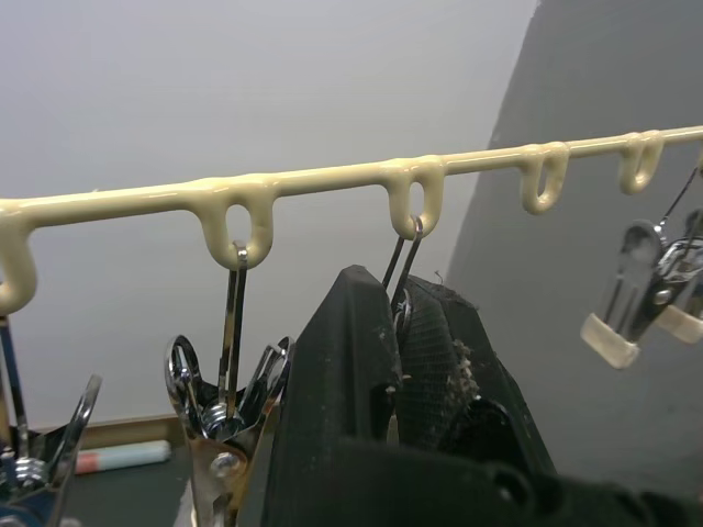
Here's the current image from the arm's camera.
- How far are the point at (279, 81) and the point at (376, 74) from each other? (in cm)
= 15.8
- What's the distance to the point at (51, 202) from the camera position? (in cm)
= 9.0
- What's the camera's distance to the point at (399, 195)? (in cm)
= 12.0
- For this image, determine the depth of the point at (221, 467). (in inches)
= 4.4
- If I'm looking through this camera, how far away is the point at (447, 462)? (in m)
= 0.052
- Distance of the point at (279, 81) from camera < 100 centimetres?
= yep
